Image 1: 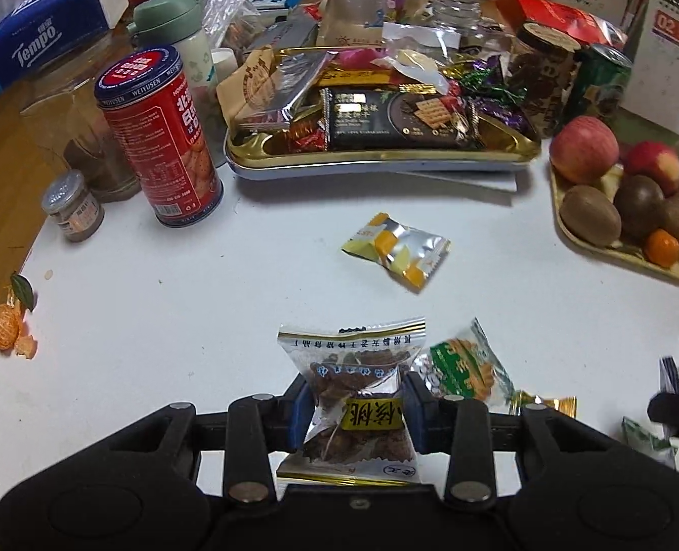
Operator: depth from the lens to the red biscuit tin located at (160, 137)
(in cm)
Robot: 25.4 cm.
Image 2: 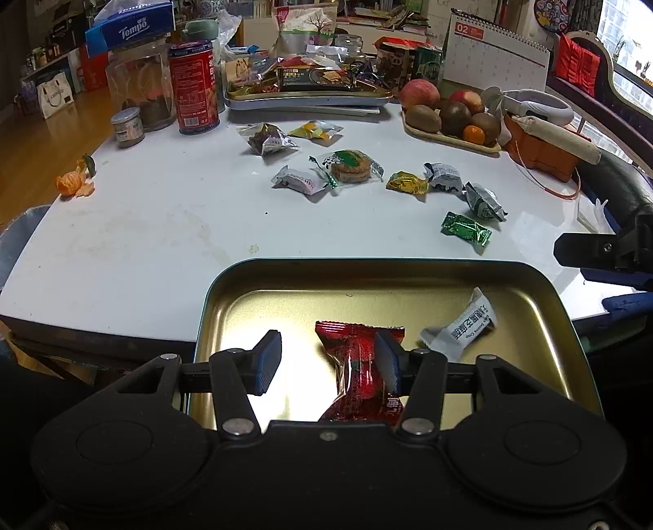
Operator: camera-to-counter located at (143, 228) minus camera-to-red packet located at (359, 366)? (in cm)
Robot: 12.9 cm.
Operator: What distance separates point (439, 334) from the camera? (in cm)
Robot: 21.7 cm.
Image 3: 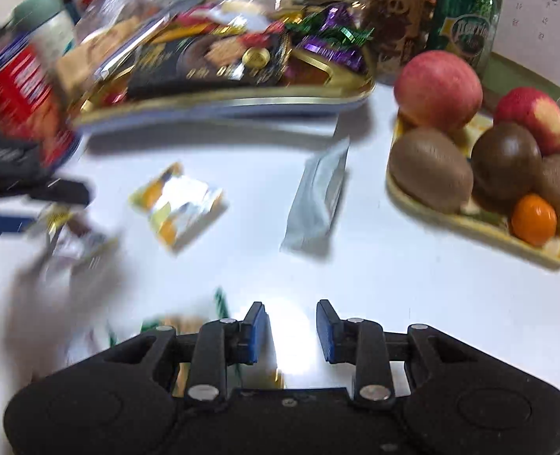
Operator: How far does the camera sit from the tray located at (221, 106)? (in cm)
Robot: 20.3 cm.
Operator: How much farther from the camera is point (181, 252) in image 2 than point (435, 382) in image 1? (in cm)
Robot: 4.9 cm.
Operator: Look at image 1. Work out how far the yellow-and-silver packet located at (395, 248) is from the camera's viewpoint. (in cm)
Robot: 29.0 cm.
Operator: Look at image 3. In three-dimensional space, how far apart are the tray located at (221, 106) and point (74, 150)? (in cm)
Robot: 20.2 cm.
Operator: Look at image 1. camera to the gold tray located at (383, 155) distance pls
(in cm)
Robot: 30.1 cm.
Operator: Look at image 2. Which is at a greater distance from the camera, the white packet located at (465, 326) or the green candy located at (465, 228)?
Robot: The green candy.
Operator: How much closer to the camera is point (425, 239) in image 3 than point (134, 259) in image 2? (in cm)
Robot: 8.1 cm.
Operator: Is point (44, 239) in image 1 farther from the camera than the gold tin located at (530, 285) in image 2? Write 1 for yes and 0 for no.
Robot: 1
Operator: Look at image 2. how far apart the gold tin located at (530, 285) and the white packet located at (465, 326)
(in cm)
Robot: 10.4 cm.
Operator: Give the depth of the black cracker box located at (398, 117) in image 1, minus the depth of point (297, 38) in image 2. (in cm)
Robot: -28.7 cm.
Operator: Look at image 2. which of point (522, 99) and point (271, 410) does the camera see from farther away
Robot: Point (522, 99).
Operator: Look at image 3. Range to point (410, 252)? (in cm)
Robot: 18.2 cm.
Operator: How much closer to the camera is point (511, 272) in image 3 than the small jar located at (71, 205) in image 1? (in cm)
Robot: 13.8 cm.
